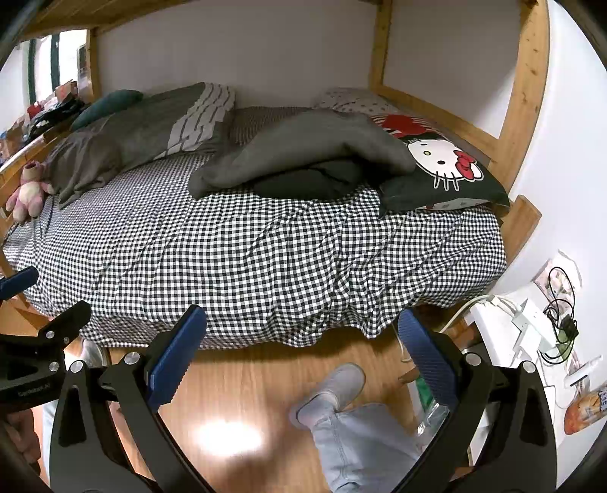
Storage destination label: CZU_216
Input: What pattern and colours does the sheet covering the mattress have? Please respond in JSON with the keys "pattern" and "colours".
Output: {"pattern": "checkered", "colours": ["black", "white"]}
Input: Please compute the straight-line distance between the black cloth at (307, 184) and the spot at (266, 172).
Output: 9.7 cm
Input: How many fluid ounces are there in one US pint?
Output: 16 US fluid ounces
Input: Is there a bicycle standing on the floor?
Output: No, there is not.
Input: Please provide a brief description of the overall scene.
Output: The photo shows a wooden-framed bed made up with patterned bedding, dark grey covers and pillows, with a plush toy at one end. Black gripper arms with blue pads extend into the foreground above a wooden floor, where a person's leg and slipper are visible. A small white table holding cables and other items stands against the wall on the right.
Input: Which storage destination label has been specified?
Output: The specified storage destination label is CZU_216.
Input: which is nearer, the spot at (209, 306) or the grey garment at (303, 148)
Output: the spot at (209, 306)
